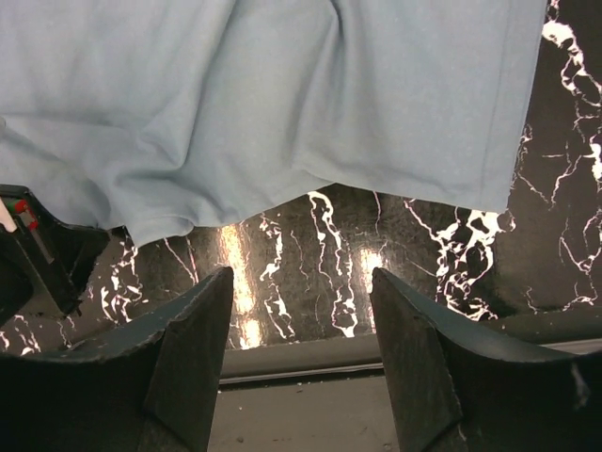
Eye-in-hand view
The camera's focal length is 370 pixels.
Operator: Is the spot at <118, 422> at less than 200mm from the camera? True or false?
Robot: True
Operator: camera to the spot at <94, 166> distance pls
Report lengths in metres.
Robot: 0.340m
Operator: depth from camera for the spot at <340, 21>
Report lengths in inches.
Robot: 11.7in
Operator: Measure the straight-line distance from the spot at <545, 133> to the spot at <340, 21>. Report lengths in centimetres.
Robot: 19.0cm
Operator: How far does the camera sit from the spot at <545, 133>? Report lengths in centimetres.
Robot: 29.8cm
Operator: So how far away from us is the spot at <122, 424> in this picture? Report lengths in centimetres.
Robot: 6.3cm
